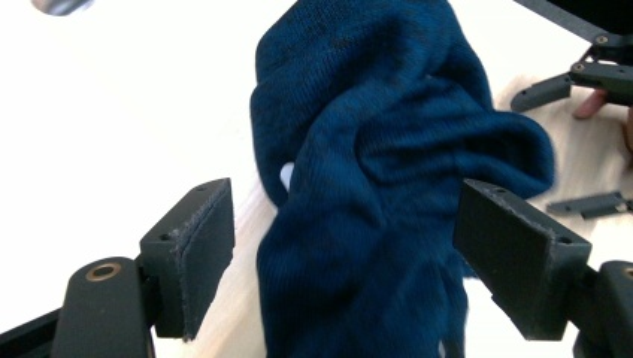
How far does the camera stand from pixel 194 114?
230mm

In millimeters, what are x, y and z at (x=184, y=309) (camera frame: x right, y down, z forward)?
(-29, 28, 70)

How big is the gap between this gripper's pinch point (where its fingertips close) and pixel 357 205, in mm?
34

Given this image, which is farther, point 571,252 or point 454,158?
point 454,158

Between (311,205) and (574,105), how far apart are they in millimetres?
274

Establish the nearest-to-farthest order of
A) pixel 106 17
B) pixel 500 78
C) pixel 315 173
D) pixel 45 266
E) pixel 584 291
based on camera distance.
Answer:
pixel 584 291
pixel 315 173
pixel 45 266
pixel 106 17
pixel 500 78

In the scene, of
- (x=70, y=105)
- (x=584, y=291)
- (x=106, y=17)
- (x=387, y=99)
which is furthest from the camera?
(x=106, y=17)

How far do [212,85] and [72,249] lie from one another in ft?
0.456

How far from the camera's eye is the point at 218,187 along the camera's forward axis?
0.303 feet

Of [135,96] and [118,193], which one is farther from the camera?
[135,96]

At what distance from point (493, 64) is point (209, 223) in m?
0.292

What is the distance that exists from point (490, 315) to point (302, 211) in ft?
0.516

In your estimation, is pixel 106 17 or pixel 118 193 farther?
pixel 106 17

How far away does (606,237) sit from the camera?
23.7 centimetres

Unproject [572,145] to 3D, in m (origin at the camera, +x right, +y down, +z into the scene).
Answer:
(0.210, -0.028, 0.264)

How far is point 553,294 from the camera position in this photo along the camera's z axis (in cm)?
6.8

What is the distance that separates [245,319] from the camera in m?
0.188

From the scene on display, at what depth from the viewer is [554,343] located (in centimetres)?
20.7

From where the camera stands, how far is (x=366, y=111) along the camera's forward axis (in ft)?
0.515

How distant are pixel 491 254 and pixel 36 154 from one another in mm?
260

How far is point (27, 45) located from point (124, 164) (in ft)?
0.405

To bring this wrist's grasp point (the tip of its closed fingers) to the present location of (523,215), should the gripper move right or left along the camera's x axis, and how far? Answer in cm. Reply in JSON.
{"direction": "right", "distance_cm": 3.9}

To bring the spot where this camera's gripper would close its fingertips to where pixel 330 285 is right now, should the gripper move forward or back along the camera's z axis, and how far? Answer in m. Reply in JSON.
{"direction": "forward", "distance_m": 0.025}

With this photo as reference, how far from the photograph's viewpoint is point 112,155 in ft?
0.695

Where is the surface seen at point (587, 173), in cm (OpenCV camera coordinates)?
(21.6, -0.4, 25.6)

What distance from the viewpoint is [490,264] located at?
0.280 feet

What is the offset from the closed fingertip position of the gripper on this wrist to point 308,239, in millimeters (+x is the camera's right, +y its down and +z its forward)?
(-13, 19, 28)
